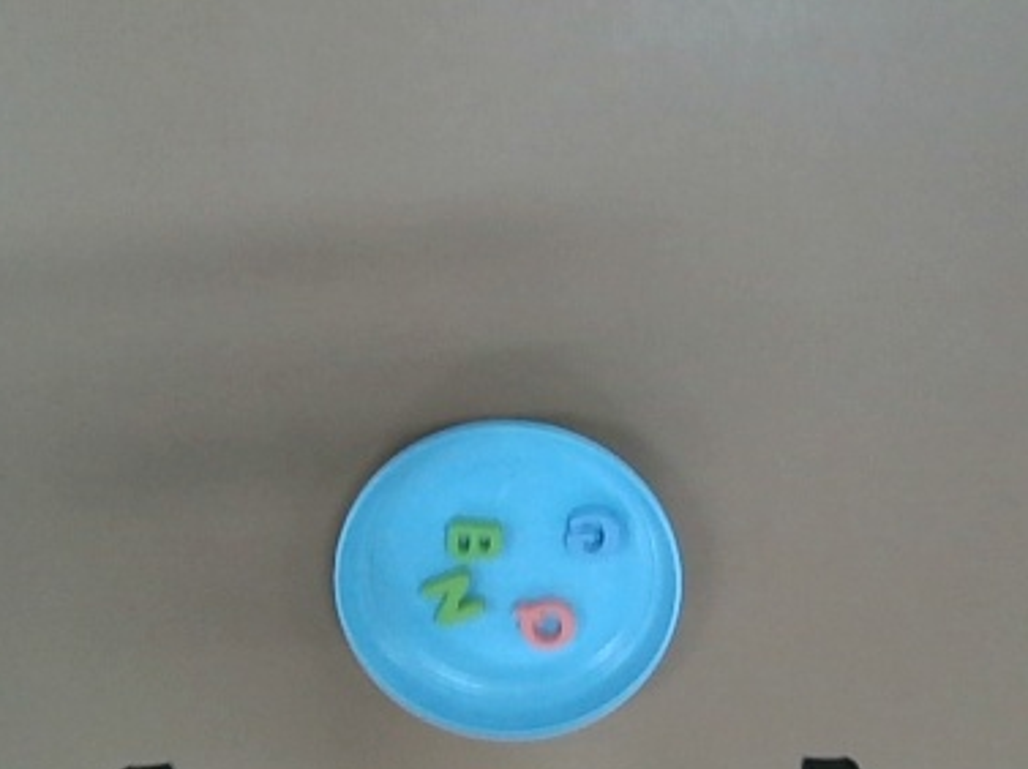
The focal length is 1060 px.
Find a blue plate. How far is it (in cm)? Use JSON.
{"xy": [508, 560], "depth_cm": 61.6}
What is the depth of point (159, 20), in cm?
53.9
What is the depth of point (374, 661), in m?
0.62
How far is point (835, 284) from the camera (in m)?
0.57
